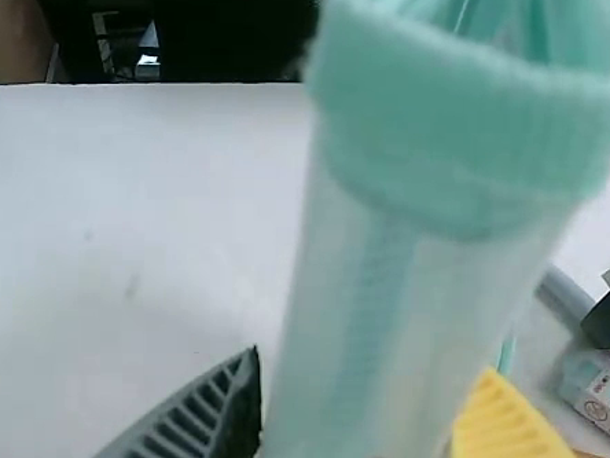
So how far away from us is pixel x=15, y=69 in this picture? 106.2 cm
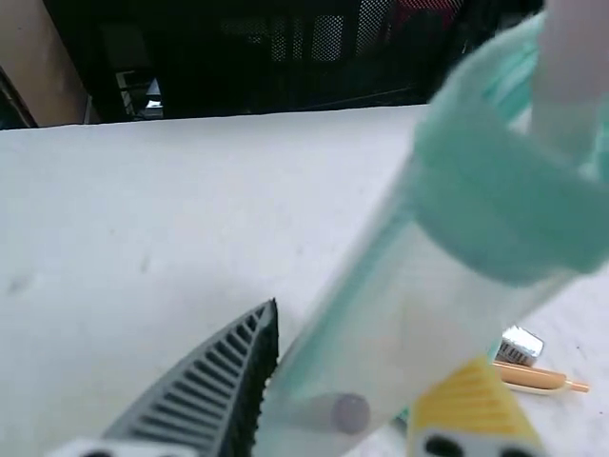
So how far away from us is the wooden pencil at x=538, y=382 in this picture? 24.5 cm
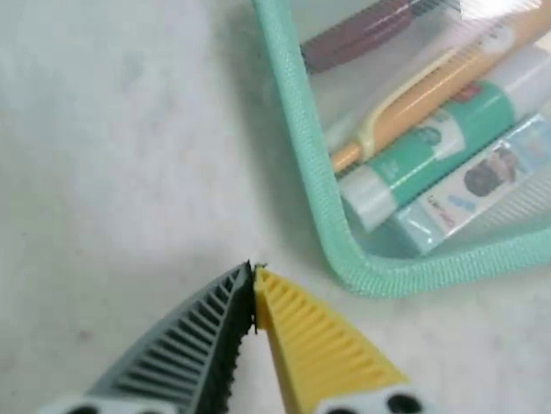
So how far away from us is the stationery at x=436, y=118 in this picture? 15.8 cm
